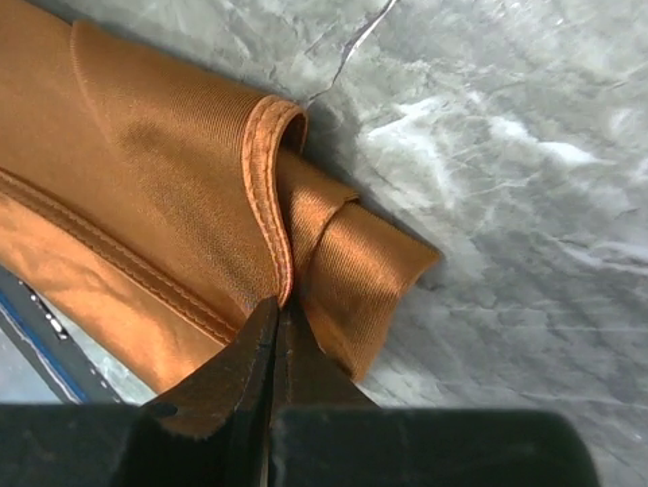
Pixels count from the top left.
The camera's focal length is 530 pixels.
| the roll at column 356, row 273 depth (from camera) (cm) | 12.1 |
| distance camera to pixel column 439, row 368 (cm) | 14.1 |
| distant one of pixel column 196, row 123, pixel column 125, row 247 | pixel column 125, row 247 |
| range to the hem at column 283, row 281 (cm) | 13.4 |
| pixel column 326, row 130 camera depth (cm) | 12.2 |
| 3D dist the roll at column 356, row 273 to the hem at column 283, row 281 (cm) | 2.2 |
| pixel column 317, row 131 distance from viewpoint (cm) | 12.4 |
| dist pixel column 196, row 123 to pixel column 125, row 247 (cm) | 7.9 |
